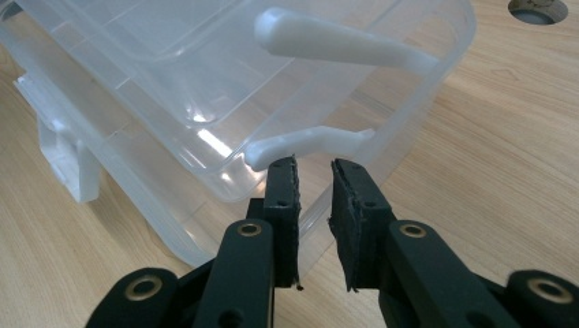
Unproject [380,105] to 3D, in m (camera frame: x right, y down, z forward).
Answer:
(0.077, -0.049, 0.250)

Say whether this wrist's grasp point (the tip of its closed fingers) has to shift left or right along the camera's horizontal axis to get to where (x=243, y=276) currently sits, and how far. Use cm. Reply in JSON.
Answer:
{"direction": "left", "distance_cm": 1.8}

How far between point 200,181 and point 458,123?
211 mm

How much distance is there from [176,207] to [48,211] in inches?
4.41

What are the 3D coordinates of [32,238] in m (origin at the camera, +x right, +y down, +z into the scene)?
(-0.201, 0.059, 0.231)

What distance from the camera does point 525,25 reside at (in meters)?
0.282

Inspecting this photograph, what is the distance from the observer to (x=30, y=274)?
0.217 meters

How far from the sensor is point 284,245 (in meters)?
0.080

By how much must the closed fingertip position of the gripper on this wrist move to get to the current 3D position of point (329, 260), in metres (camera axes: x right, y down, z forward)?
(0.018, 0.057, 0.083)

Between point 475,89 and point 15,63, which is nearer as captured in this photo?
point 475,89

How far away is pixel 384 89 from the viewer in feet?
0.853

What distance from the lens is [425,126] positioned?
0.238m

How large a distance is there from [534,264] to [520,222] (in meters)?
0.027

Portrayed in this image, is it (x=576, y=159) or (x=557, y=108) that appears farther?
(x=557, y=108)

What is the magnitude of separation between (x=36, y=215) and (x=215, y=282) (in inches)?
10.57

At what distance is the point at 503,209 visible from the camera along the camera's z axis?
7.80 inches

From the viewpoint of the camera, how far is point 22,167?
270 mm

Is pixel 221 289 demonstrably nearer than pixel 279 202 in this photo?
Yes

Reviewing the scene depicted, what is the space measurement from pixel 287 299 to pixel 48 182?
231 millimetres

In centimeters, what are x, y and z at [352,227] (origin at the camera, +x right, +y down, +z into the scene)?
(1.7, 1.7, 8.1)

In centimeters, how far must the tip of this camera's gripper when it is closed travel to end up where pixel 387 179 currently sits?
12.4

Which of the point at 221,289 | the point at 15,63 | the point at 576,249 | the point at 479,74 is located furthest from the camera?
the point at 15,63

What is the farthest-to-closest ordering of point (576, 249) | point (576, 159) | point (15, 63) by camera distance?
point (15, 63) > point (576, 159) > point (576, 249)

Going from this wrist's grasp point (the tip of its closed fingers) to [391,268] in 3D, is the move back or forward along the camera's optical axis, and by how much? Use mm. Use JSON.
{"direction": "back", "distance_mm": 39}

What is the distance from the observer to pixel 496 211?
19.8 cm

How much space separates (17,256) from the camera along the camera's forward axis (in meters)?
0.225

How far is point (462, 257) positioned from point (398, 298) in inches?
5.73
